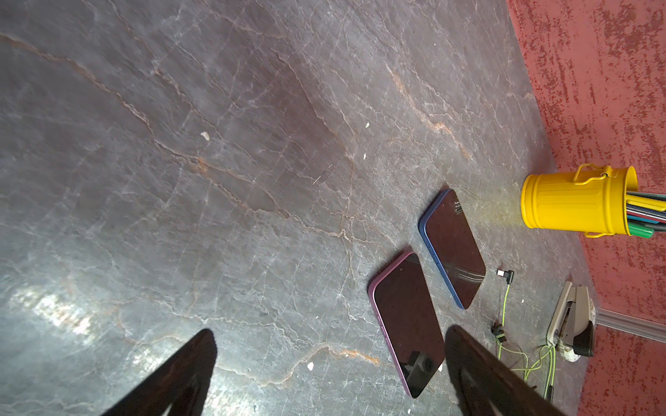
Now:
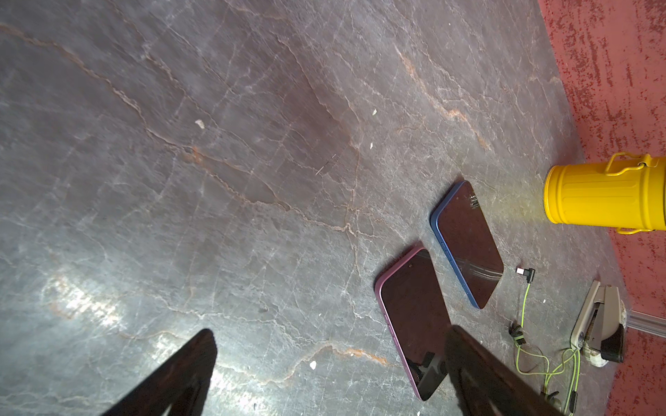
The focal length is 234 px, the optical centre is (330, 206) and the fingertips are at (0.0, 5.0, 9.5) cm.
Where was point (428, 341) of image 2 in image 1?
[417, 341]
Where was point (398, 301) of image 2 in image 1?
[389, 303]
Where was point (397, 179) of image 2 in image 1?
[388, 187]
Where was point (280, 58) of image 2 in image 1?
[281, 74]
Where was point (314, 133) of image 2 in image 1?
[311, 145]
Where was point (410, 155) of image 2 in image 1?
[400, 165]
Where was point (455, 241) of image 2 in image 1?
[441, 245]
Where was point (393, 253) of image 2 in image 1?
[385, 257]
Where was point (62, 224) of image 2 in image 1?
[71, 232]
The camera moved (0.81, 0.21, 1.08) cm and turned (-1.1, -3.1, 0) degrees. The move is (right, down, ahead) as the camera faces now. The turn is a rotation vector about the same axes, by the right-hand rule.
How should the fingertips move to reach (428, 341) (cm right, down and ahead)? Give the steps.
Match in image 1: (417, 341)
Lens distortion: small
Corrected for the turn = (417, 341) rotated by (1.1, 3.1, 0) degrees = (431, 338)
Disparity in x = 431 - 428 = 3 px, too small to triangulate
Depth ≈ 24.4 cm
Right of the camera ≈ 10.3 cm
Down from the camera ≈ 13.2 cm
From the fingertips = (right, down, depth) - fingertips = (10.3, 13.2, 24.4) - (0.0, 5.0, 9.5) = (10.3, 8.2, 14.9) cm
Between the fingers? no
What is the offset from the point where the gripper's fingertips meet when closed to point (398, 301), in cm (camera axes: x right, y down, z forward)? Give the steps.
Match in image 1: (389, 303)
Lens distortion: small
Corrected for the turn = (389, 303) rotated by (1.1, 3.1, 0) degrees = (402, 299)
Disparity in x = 402 - 398 = 4 px, too small to triangulate
Depth ≈ 22.1 cm
Right of the camera ≈ 6.4 cm
Down from the camera ≈ 8.4 cm
From the fingertips = (right, down, depth) - fingertips = (6.4, 8.4, 22.1) - (0.0, 5.0, 9.5) = (6.4, 3.4, 12.6) cm
Between the fingers? no
